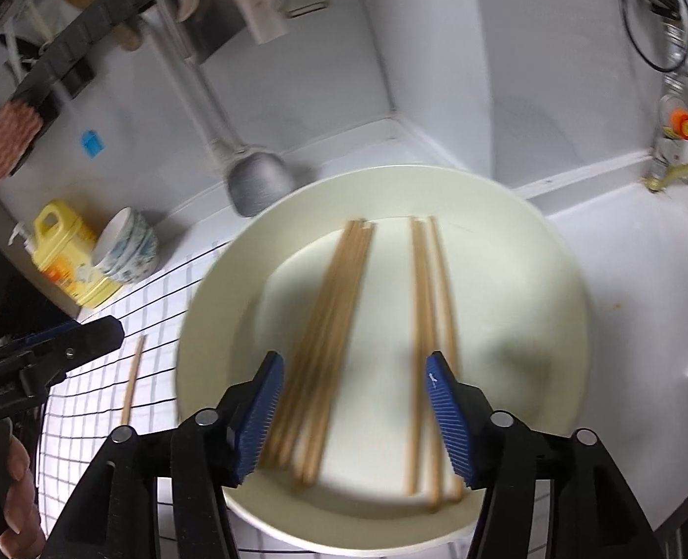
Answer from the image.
Q1. Tell me if the chopsticks at 332,342 is farther away than point 273,321. Return a boolean.
A1. False

Q2. How much distance lies between point 228,210 and the plate at 540,268, point to point? I need it in centimetres. No need to be exact.
A2. 45 cm.

Q3. Point 233,181 — depth? I need it in centimetres. No need to be exact.
A3. 38 cm.

Q4. From the camera, how far is the plate at 540,268? I need it in centimetres. No need to be exact.
A4. 19 cm.

Q5. What distance separates point 273,321 from point 233,181? I need it in centimetres. No need to be exact.
A5. 22 cm.

Q6. So how far is the chopsticks at 332,342 from point 490,91? I need it in centimetres. No need to be exact.
A6. 23 cm.

